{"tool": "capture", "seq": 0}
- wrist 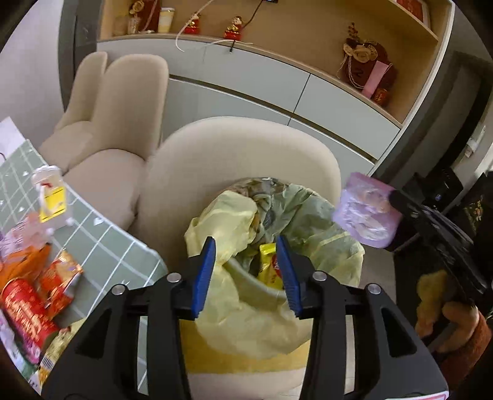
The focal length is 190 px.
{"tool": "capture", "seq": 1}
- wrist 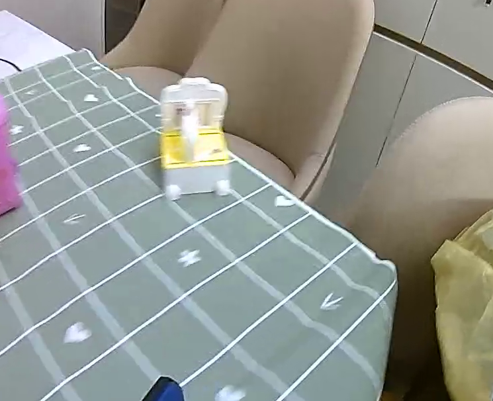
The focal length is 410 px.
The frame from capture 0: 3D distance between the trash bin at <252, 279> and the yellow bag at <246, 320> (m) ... 0.05
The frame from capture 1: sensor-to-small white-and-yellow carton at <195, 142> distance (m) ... 0.33
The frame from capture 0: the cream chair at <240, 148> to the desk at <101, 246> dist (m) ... 0.25
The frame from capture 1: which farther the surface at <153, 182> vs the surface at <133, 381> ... surface at <153, 182>
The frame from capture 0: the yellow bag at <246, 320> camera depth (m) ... 0.16
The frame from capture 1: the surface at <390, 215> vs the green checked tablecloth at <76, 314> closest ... green checked tablecloth at <76, 314>
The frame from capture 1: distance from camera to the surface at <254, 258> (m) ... 0.30
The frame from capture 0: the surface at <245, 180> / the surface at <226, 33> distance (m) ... 0.85
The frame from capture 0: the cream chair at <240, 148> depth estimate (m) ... 0.28
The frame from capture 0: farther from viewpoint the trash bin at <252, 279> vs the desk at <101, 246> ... desk
